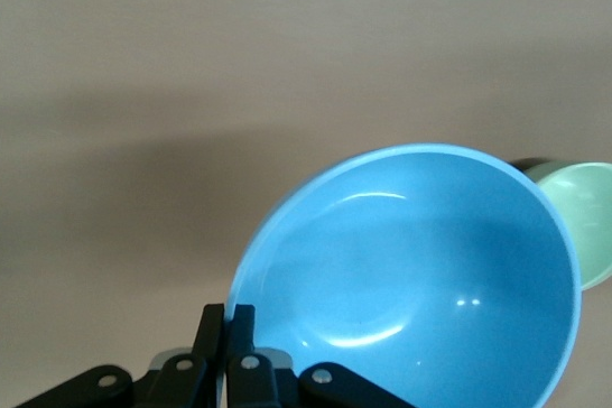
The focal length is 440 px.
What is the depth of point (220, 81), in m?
0.366
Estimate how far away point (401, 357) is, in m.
0.177
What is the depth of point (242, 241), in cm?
41.6
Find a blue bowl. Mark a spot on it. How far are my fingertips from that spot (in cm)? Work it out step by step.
Where the fingertips would meet: at (229, 329), depth ~ 16.4 cm
Blue bowl: at (416, 267), depth ~ 17.7 cm
Ahead = object depth - fingertip depth = 17.7 - 16.4 = 1.3 cm
Right of the fingertips ~ 7.5 cm
Down from the fingertips ~ -2.0 cm
Total distance = sqrt(ahead**2 + right**2 + down**2) = sqrt(1.3**2 + 7.5**2 + (-2.0)**2) = 7.9 cm
